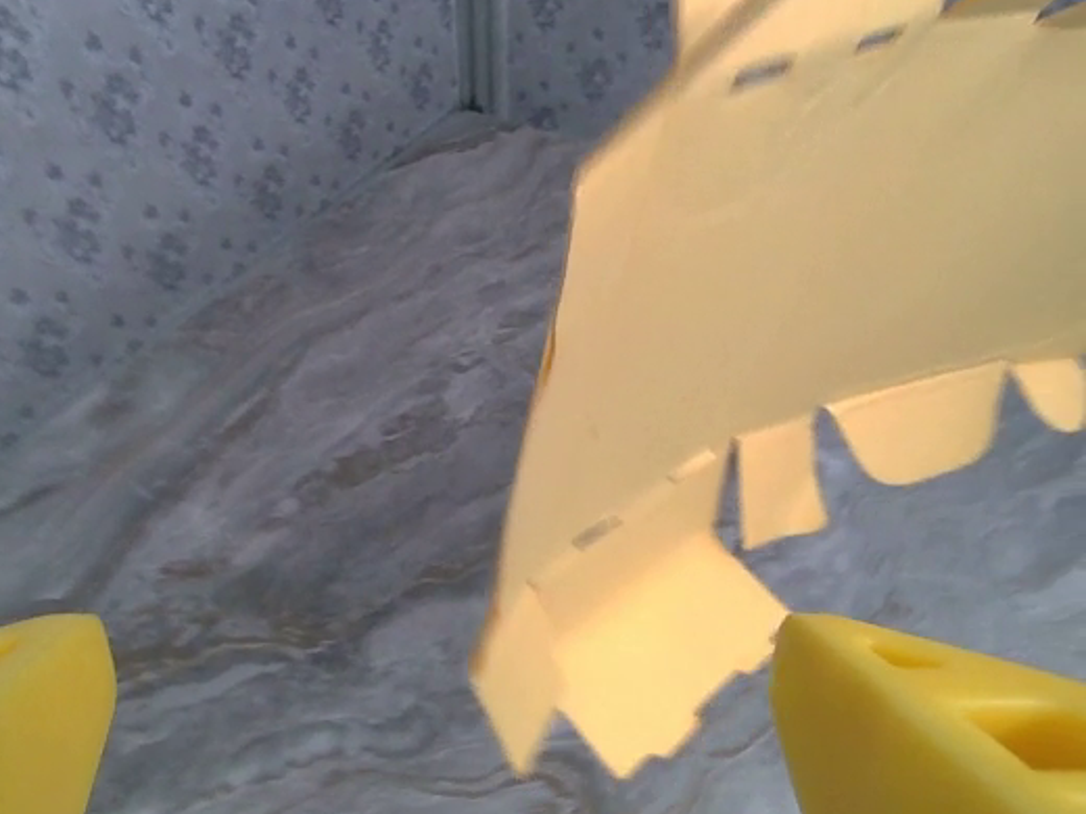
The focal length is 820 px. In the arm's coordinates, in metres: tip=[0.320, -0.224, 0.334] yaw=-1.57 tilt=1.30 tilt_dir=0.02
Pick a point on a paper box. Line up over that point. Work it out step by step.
Paper box: at (773, 270)
Spot straight below the gripper: below the picture
Error right in the picture ≈ 0.086 m
Error up in the picture ≈ 0.131 m
Picture right, in the arm's axes = (cos(yaw), sin(yaw)) = (cos(-1.57), sin(-1.57)) = (0.001, -1.000)
Picture up, in the arm's axes = (-sin(yaw), cos(yaw)) = (1.000, 0.001)
Move = error right · picture right + error up · picture up = 0.086 · (0.001, -1.000) + 0.131 · (1.000, 0.001) = (0.131, -0.086) m
Goal = tip + move = (0.320, -0.224) + (0.131, -0.086) = (0.451, -0.310) m
Length of the move = √(0.131² + (-0.086)²) = 0.157 m
Already lined up (within 0.02 m)? 0.157 ≥ 0.02, so no
